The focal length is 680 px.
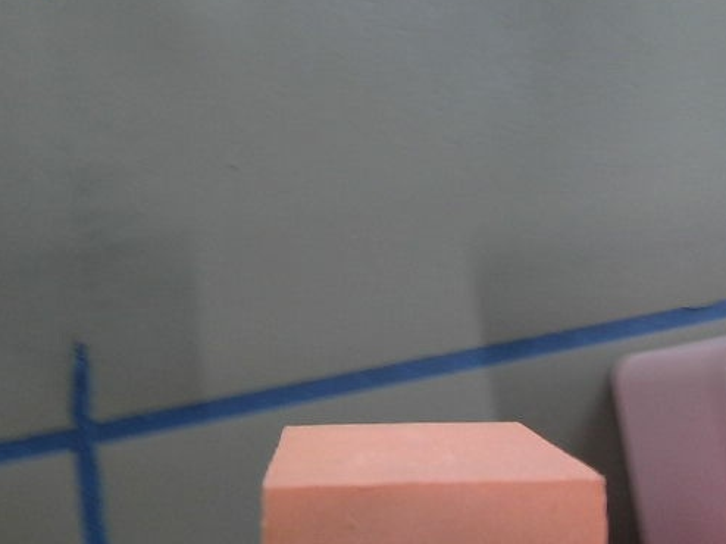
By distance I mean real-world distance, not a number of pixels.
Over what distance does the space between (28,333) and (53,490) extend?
6.5 centimetres

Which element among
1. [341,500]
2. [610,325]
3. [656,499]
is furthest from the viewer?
[610,325]

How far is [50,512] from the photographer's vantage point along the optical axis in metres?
0.282

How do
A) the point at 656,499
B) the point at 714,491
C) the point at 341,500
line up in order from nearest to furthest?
the point at 341,500
the point at 714,491
the point at 656,499

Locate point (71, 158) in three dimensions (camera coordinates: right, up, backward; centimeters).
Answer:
(-12.8, 5.0, -30.2)

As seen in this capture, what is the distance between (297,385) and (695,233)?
0.710 ft

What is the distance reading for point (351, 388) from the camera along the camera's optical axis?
0.309 meters

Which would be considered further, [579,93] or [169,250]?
[579,93]

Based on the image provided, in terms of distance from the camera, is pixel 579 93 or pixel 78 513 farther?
pixel 579 93

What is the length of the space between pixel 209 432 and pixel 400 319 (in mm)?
98

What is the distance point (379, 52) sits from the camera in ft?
1.092

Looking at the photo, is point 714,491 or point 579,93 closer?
point 714,491

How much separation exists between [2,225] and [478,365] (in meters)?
0.219

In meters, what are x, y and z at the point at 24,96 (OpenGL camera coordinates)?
(-0.150, 0.078, -0.302)

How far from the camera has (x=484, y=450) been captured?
135 mm

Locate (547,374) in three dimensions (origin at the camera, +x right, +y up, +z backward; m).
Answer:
(0.088, -0.048, -0.325)

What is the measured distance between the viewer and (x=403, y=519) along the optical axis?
0.377ft

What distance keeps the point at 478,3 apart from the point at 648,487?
0.249 metres

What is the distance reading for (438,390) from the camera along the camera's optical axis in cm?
31.6

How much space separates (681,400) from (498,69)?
7.02 inches

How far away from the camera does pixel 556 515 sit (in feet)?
0.387

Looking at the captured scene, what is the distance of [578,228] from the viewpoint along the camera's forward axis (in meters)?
0.338

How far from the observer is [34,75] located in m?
0.304
